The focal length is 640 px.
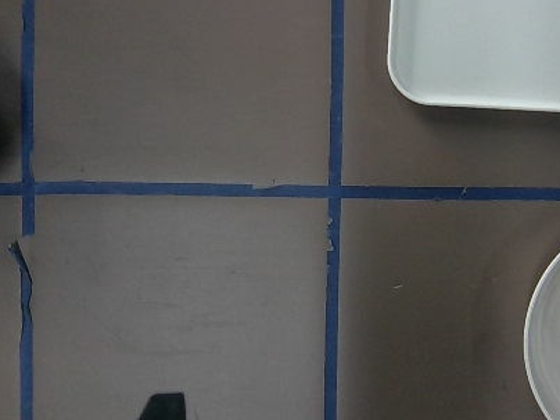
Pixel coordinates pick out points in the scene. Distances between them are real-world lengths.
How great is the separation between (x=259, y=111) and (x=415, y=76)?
0.406 ft

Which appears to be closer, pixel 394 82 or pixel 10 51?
pixel 394 82

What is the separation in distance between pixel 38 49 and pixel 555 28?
40.2cm

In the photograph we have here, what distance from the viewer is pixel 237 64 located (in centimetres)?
50.0

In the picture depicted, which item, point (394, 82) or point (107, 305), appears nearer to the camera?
point (394, 82)

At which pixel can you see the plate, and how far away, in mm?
[552,363], 485 mm

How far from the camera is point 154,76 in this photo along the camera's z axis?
0.506m

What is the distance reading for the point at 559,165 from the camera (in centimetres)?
48.6

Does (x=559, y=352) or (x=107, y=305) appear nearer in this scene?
(x=559, y=352)

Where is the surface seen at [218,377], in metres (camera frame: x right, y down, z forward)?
(-0.048, 0.132, 0.520)

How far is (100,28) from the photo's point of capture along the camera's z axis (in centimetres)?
50.7

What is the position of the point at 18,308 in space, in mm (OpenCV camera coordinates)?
(-206, 77, 528)

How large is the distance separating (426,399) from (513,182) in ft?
0.605

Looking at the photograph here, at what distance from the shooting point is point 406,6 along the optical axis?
484 millimetres

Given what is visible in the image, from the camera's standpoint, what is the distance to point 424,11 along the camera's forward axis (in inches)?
19.03

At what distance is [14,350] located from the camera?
53.1 cm

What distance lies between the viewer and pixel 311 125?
49.9cm

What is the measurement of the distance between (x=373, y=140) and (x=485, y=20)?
0.417ft
